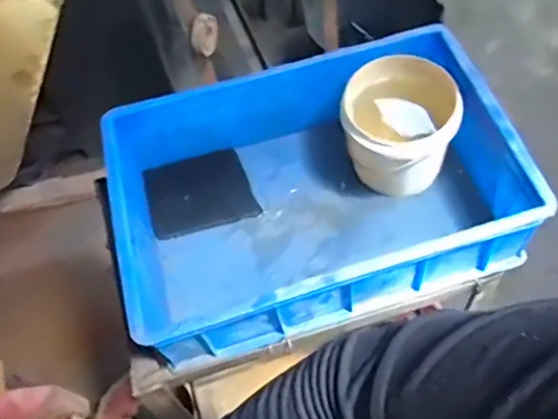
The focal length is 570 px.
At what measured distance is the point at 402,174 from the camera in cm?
77.6

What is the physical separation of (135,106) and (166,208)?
0.16 m

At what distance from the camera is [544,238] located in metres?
1.47

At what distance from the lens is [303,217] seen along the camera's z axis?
862mm

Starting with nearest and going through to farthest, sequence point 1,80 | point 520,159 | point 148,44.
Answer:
point 520,159 < point 1,80 < point 148,44

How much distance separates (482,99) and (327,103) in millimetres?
231

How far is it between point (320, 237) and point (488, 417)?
612mm

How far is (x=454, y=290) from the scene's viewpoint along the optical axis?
0.81 m

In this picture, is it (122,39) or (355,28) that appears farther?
(355,28)

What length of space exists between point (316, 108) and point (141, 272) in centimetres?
36.7

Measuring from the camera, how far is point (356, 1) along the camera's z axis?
69.60 inches

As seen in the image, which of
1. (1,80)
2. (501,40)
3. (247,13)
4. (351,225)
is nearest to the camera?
(351,225)

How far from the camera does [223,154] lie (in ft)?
2.99

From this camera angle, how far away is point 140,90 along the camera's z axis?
1437mm

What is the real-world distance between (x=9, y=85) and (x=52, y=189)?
410 mm

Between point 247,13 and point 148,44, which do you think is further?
point 247,13

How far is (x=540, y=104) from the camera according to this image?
1.71 metres

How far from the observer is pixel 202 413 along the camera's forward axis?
3.837 feet

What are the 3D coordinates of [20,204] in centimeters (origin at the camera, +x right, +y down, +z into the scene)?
(-71.7, -1.5, 162.8)

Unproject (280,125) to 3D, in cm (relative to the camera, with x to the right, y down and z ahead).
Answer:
(0.2, -13.1, 89.3)

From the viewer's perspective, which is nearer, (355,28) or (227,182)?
(227,182)

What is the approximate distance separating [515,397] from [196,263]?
664 mm

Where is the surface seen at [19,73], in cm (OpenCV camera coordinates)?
(-55.1, -28.9, 124.6)
